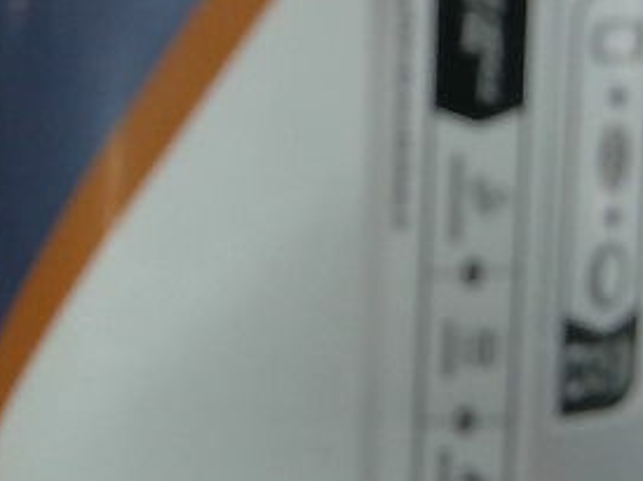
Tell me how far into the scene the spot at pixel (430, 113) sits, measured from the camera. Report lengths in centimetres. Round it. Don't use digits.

Seven centimetres.

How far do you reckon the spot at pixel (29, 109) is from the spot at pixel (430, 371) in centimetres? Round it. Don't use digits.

Three centimetres.

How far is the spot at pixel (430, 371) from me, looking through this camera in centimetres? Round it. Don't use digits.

Eight centimetres.

